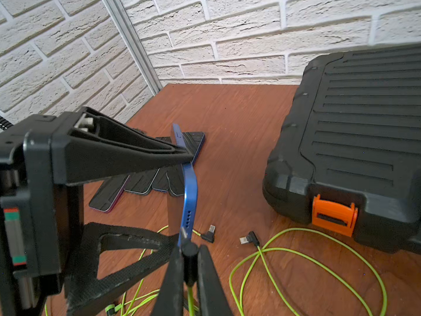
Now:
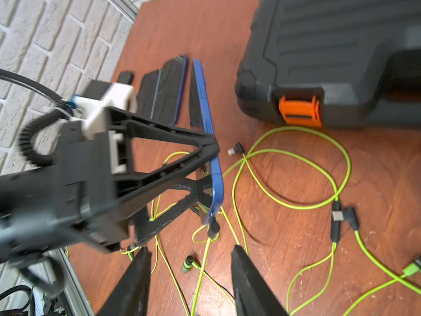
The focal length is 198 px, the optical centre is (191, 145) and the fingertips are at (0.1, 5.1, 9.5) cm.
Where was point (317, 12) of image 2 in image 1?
[349, 131]
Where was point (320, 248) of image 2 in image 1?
out of view
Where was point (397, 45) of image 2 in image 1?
out of view
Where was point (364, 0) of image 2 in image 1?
[393, 134]
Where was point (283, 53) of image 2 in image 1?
[320, 155]
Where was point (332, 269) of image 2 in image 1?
out of view
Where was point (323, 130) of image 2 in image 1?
[349, 242]
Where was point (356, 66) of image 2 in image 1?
[398, 184]
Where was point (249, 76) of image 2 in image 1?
[284, 166]
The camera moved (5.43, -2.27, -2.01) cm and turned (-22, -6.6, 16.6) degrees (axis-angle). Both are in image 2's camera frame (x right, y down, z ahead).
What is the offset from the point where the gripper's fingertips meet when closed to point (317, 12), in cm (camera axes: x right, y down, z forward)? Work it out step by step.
Same point in image 1: (349, 131)
Lens distortion: small
Without the rotation = (349, 131) rotated by (22, 6.6, -16.6) degrees = (397, -24)
Shift in x = 397 - 317 = 80 px
Pixels from centre = 397 - 191 = 206 px
Depth = (focal length × move right - pixels from centre × move ahead) / shift = (198 × 5.43 - 206 × (-2.01)) / 80 = (1075.14 - (-414.06)) / 80 = 1489.2 / 80 = 18.6 cm
Right of the camera ≈ 11.9 cm
Down from the camera ≈ -11.7 cm
Offset = (right, down, depth) - fingertips = (11.9, -11.7, 18.6) - (0.1, 5.1, 9.5) = (11.8, -16.8, 9.1) cm
Would closing now pinch that exact spot? no
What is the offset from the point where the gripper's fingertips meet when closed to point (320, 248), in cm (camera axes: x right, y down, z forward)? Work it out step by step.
Same point in image 1: out of view, so can't triangulate
Depth by eye ≈ 19.8 cm
Right of the camera ≈ 12.9 cm
Down from the camera ≈ 9.7 cm
Offset = (right, down, depth) - fingertips = (12.9, 9.7, 19.8) - (0.1, 5.1, 9.5) = (12.8, 4.6, 10.3) cm
Would closing now pinch that exact spot? no
